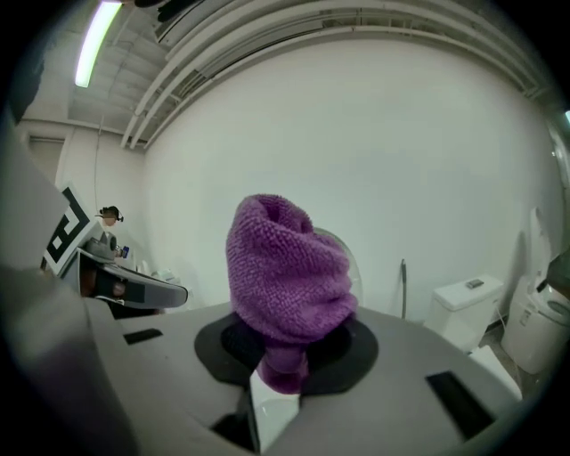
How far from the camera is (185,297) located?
0.121 metres

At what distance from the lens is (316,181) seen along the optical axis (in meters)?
0.702

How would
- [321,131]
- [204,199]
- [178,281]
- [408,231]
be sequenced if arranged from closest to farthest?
[408,231], [321,131], [178,281], [204,199]

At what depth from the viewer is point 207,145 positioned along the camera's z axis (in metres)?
0.965

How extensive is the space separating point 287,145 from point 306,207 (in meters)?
0.397

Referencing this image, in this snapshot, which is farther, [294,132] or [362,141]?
[294,132]

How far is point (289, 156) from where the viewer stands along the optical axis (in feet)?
2.431

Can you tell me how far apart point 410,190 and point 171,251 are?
2147mm

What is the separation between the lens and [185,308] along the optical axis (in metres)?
0.836

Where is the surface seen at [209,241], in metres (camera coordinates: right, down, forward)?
(-0.640, 0.124, 1.020)

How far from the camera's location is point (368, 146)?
1.944 feet

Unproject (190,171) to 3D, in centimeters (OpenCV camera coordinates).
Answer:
(-91.2, -52.1, 105.4)

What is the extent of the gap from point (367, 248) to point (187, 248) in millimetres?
1485

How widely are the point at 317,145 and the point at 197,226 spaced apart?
1.130 metres

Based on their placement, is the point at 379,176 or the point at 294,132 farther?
the point at 294,132

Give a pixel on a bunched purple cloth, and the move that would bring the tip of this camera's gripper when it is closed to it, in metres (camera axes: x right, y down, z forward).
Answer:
(288, 280), offset (0.007, -0.030, -0.052)

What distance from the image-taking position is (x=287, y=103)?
2.341 feet

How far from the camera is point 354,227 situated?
65.1cm
